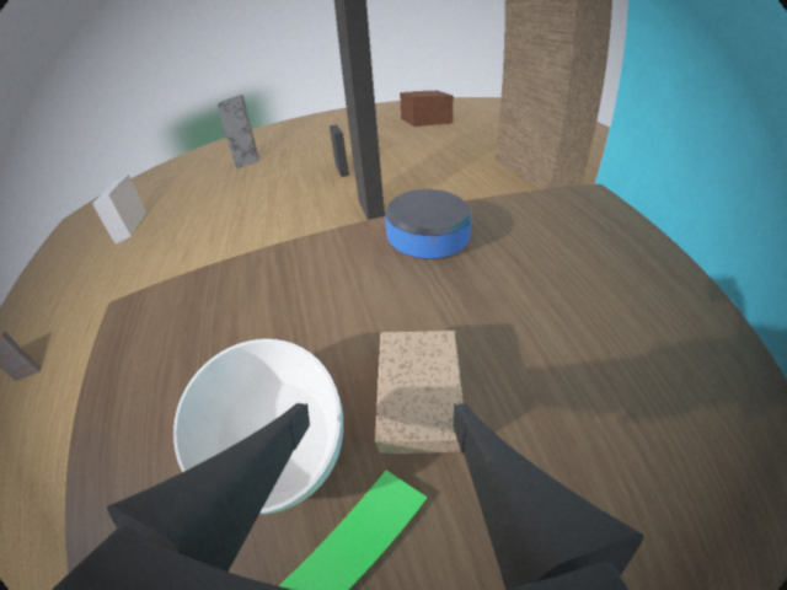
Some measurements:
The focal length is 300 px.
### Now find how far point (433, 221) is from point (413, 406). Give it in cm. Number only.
16.7

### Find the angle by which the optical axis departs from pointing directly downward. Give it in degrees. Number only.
43

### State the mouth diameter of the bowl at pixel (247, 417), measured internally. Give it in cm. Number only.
10.3

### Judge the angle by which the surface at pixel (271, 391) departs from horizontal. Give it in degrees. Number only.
0

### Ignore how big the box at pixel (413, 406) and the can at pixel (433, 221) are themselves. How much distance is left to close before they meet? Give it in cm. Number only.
10.0

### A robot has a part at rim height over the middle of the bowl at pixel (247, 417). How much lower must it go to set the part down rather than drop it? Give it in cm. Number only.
3.2

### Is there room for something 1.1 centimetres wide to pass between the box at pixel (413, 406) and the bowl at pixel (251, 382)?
Yes

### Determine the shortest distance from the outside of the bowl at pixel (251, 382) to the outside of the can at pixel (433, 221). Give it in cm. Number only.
14.0

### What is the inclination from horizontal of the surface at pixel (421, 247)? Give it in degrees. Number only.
90

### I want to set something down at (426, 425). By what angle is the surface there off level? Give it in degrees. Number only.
0

